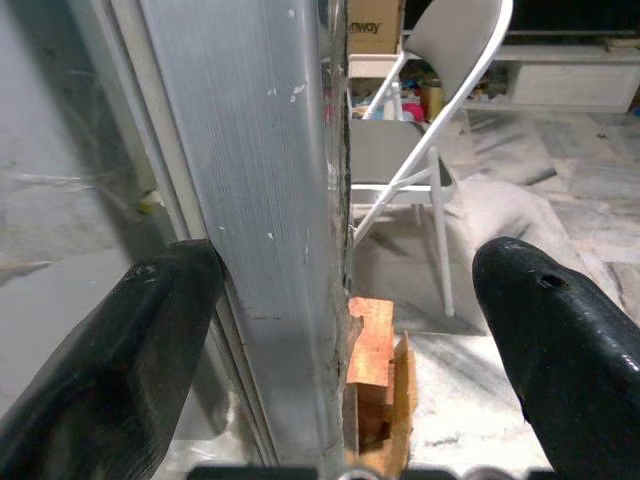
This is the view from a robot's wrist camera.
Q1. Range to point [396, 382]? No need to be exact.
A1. approximately 89 centimeters

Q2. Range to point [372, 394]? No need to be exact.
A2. approximately 75 centimeters

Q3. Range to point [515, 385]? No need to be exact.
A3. approximately 8 centimeters

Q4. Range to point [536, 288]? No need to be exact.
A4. approximately 8 centimeters

